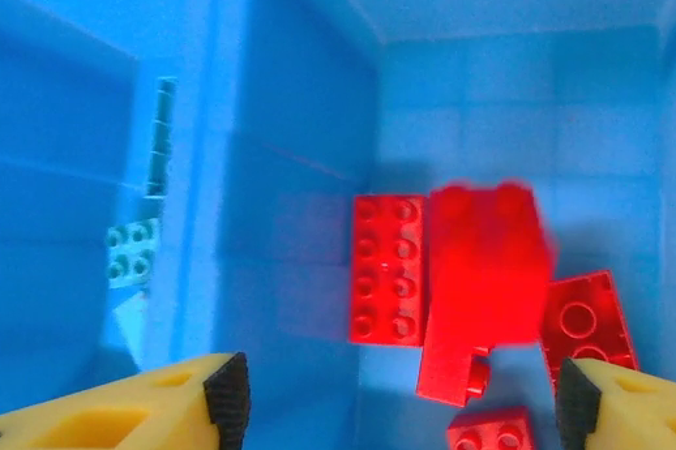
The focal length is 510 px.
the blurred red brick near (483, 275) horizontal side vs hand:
right
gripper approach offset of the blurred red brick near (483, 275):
8.2 centimeters
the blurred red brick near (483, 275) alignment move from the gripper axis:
2.9 centimeters right / 3.5 centimeters down
